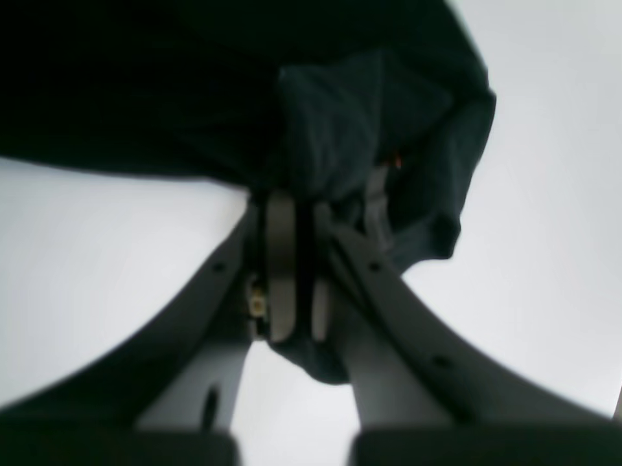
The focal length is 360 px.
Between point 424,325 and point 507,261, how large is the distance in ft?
0.959

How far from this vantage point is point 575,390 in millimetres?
324

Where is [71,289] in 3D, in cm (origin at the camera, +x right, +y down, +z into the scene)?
(-17.4, 4.1, 25.1)

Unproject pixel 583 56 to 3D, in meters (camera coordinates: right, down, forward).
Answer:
(0.256, -0.166, 0.340)

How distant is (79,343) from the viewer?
251 mm

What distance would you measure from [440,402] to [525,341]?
32.3cm

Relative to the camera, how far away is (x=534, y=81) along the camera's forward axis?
328mm

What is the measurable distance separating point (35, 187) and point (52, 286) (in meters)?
0.073

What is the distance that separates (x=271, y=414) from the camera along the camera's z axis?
0.276m

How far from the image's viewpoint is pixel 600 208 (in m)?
0.336

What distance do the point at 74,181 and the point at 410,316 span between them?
274mm

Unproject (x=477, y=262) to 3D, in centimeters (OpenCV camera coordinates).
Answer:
(14.4, 2.5, 31.1)

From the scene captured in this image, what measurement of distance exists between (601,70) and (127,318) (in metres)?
0.474

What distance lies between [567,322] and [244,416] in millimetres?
294

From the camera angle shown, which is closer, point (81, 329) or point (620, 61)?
point (81, 329)

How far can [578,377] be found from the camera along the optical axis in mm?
325

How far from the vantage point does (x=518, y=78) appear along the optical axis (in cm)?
32.6

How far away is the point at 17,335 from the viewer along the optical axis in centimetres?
24.4

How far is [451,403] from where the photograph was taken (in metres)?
0.050

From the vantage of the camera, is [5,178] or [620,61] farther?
[620,61]
